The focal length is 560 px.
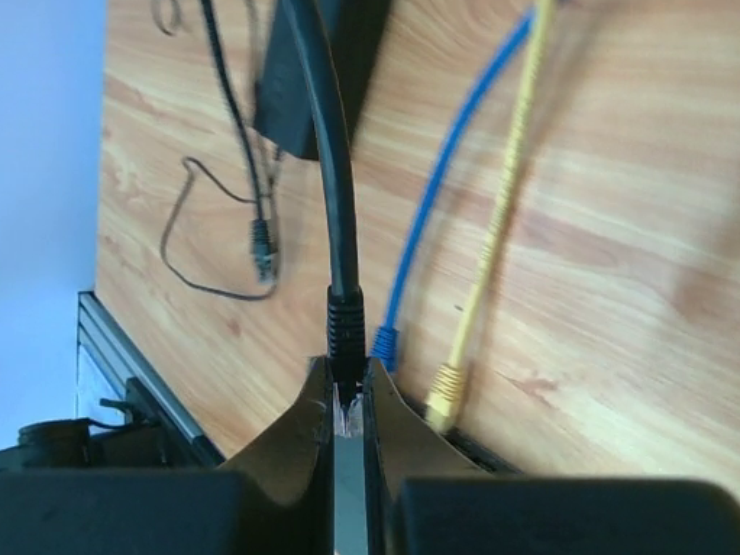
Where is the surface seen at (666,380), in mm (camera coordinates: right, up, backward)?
(105, -37, -199)

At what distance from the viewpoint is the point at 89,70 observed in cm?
64.7

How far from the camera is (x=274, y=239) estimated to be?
382mm

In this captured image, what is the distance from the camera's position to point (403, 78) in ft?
0.934

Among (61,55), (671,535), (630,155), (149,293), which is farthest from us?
(61,55)

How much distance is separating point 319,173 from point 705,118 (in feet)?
0.688

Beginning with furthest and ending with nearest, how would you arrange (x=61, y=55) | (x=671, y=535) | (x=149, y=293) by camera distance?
(x=61, y=55) > (x=149, y=293) > (x=671, y=535)

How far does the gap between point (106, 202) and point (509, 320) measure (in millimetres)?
554

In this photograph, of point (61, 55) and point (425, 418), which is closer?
point (425, 418)

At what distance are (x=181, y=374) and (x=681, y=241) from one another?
44.2cm

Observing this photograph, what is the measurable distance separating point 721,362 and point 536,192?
0.093 meters

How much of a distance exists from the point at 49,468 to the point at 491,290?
1.311 feet

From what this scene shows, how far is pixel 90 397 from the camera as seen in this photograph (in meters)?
0.738

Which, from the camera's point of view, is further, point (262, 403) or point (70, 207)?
point (70, 207)

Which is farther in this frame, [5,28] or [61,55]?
[61,55]

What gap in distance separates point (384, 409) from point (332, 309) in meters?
0.034

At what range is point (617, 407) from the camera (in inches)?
8.35

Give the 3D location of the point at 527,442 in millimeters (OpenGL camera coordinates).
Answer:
(69, -72, -243)

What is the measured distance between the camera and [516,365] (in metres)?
0.245

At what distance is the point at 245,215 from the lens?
0.409 meters

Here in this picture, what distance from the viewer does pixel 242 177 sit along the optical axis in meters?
0.409

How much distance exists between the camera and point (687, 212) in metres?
0.191

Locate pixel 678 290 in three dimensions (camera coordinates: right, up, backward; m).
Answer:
(0.106, -0.005, -0.194)
